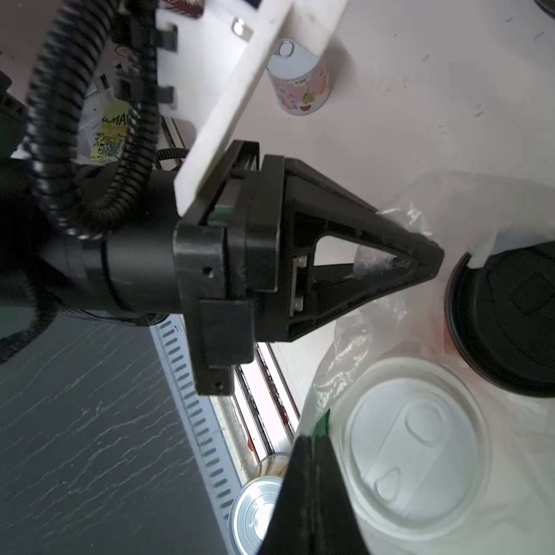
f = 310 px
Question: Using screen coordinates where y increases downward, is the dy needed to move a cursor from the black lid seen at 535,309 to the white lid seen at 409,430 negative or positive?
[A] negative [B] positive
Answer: [B] positive

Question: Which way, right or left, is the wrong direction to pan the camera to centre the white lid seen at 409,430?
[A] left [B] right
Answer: [A] left

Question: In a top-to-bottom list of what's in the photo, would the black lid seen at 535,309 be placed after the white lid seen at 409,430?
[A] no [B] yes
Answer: [A] no

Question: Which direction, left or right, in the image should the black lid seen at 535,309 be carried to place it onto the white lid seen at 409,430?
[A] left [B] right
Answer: [A] left

